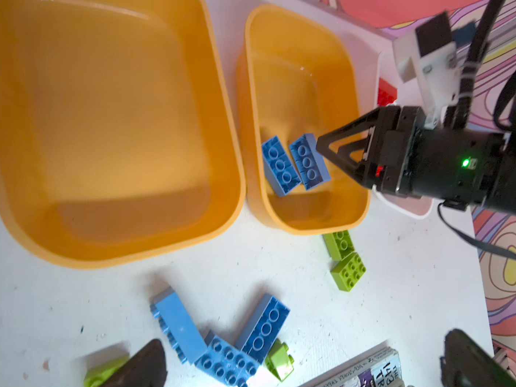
**If someone at the camera is told to take the leftmost of the two, which do they pick, the blue brick at (176, 323) or the lime green lego at (349, 270)?
A. the lime green lego
B. the blue brick**
B

**In which direction, leftward or rightward from the camera, would a sideways sweep of the lime green lego at (349, 270) bring it into contact with the blue brick at (176, 323)?
A. rightward
B. leftward**
B

**Suppose a person claims the blue brick at (176, 323) is closer to the lens than the lime green lego at (349, 270). Is that person right or wrong?
A. wrong
B. right**
B

**Suppose a depth sensor read the blue brick at (176, 323) as exactly as far away as the lime green lego at (349, 270), and the reading for the lime green lego at (349, 270) was accurate. Was the reading for the blue brick at (176, 323) too low or too high?
A. too high
B. too low**
A

